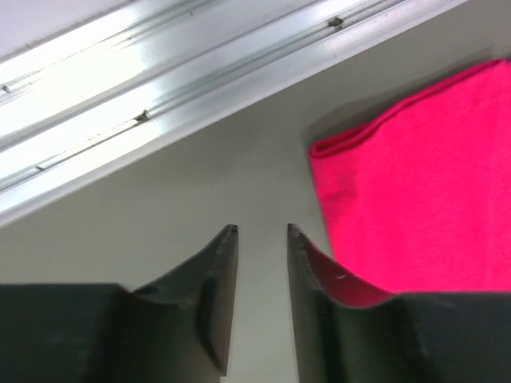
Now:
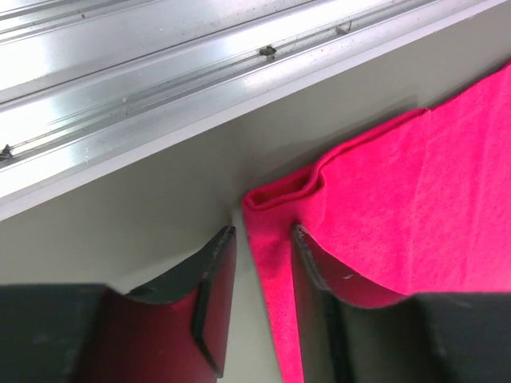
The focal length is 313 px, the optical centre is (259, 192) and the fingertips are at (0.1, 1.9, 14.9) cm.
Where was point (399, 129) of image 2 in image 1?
[466, 83]
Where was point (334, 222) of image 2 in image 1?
[397, 175]
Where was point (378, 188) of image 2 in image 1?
[447, 143]
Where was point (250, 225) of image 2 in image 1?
[314, 171]
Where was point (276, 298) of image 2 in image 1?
[339, 239]
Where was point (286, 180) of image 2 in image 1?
[348, 133]
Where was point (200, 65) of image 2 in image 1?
[277, 39]
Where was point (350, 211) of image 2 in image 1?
[416, 166]
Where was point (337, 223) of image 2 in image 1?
[401, 176]
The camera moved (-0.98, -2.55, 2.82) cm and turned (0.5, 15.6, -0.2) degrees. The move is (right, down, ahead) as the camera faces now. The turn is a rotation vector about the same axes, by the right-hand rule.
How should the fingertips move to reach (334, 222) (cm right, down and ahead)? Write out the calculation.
In image 1: (397, 175)
Lens distortion: small
Without the rotation = (397, 175) rotated by (-0.5, -15.6, 0.2) degrees = (304, 179)
Disparity in y = 179 − 222 = -43 px
Pixels from centre = 179 − 192 = -13 px
Depth = (focal length × move down − pixels from centre × move ahead) ÷ disparity = (313 × (-2.55) − (-13) × 2.82) ÷ (-43) = (-798.15 − (-36.66)) ÷ (-43) = -761.49 ÷ (-43) = 17.7 cm
Right of the camera = (x − centre x) × depth ÷ focal length = (334 − 259) × 17.7 ÷ 313 = 4.2 cm
Down from the camera = (y − centre y) × depth ÷ focal length = (222 − 192) × 17.7 ÷ 313 = 1.7 cm
From the fingertips = (right, down, depth) − fingertips = (4.2, 1.7, 17.7) − (0.1, 1.9, 14.9) = (4.1, -0.2, 2.8) cm
Is that point where the fingertips would close? no
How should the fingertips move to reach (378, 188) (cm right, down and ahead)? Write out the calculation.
In image 1: (447, 143)
Lens distortion: small
Without the rotation = (447, 143) rotated by (-0.5, -15.6, 0.2) degrees = (345, 152)
Disparity in y = 152 − 188 = -36 px
Pixels from centre = 152 − 192 = -40 px
Depth = (focal length × move down − pixels from centre × move ahead) ÷ disparity = (313 × (-2.55) − (-40) × 2.82) ÷ (-36) = (-798.15 − (-112.8)) ÷ (-36) = -685.35 ÷ (-36) = 19.0 cm
Right of the camera = (x − centre x) × depth ÷ focal length = (378 − 259) × 19.0 ÷ 313 = 7.2 cm
Down from the camera = (y − centre y) × depth ÷ focal length = (188 − 192) × 19.0 ÷ 313 = -0.2 cm
From the fingertips = (right, down, depth) − fingertips = (7.2, -0.2, 19.0) − (0.1, 1.9, 14.9) = (7.1, -2.1, 4.1) cm
Is that point where the fingertips would close? no
